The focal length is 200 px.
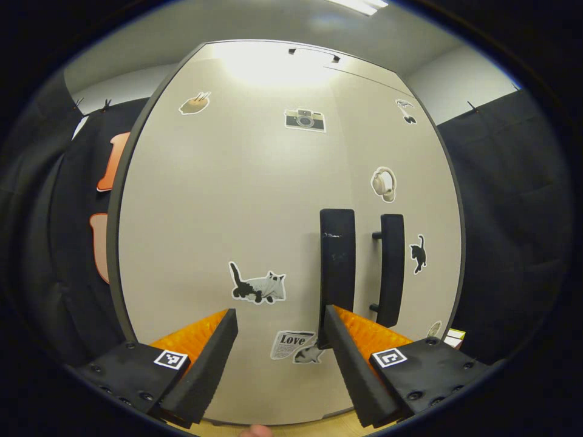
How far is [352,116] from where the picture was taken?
0.232 m

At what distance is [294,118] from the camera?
0.695 ft

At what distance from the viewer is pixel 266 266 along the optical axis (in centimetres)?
17.1

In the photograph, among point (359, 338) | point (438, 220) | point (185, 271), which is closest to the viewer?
point (359, 338)

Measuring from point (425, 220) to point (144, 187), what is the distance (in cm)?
34.6

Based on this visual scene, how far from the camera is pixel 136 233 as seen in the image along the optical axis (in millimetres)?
151

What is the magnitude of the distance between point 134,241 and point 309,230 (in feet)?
0.591

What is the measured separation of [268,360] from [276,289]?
94 millimetres

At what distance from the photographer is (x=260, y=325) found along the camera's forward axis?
0.157 m

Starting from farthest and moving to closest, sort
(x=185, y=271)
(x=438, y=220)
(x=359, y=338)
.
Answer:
(x=438, y=220), (x=185, y=271), (x=359, y=338)

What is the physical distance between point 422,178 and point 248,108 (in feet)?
0.871

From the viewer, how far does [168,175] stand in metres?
0.169

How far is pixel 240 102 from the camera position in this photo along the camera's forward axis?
0.205 meters

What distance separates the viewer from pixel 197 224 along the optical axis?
16.7cm

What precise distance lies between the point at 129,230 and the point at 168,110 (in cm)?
18.7

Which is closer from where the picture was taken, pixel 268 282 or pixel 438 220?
pixel 268 282

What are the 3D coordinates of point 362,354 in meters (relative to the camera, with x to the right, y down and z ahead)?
(0.037, 0.077, 0.069)

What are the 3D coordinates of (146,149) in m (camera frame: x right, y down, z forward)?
(-0.170, -0.095, 0.168)

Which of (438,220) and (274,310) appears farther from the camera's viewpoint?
(438,220)

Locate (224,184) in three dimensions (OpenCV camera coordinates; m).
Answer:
(-0.065, -0.039, 0.179)

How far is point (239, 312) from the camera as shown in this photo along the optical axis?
0.157m

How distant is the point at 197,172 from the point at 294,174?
100 mm
